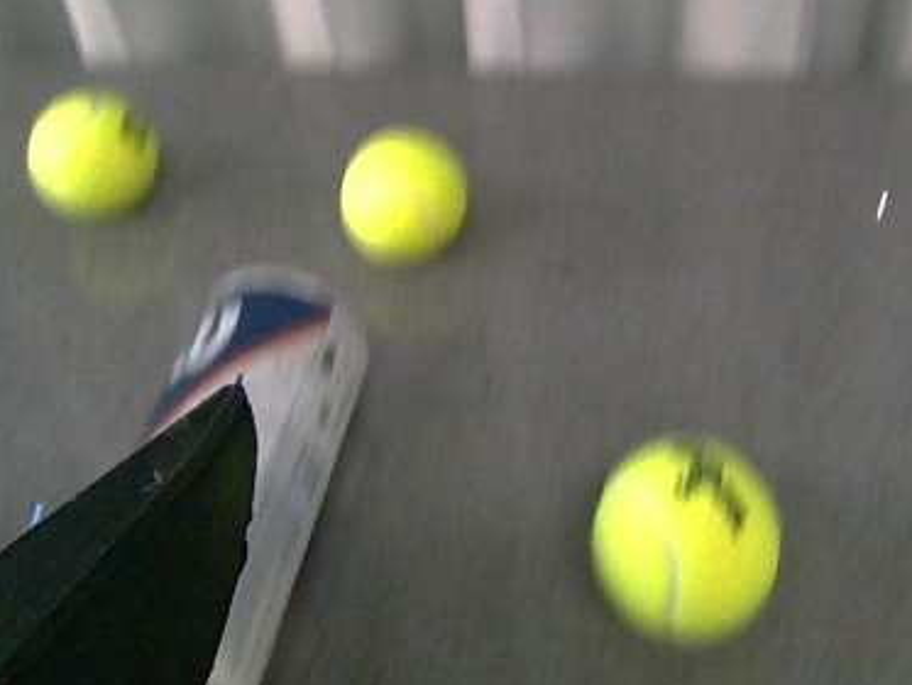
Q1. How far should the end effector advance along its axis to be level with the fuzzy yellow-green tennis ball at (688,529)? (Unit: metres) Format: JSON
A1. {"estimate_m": 0.153}

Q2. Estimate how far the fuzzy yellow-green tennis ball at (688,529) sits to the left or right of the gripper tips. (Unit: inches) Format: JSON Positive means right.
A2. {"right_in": 1.3}

